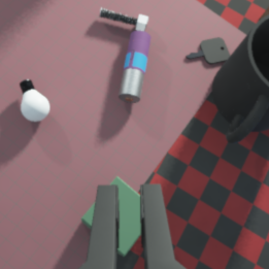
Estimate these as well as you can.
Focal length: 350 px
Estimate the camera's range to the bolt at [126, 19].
Around 35.2 cm.
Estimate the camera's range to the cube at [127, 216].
Around 26.7 cm.
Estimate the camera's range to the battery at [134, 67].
Around 32.7 cm.
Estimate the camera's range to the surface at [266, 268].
Around 31.3 cm.
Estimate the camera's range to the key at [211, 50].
Around 36.6 cm.
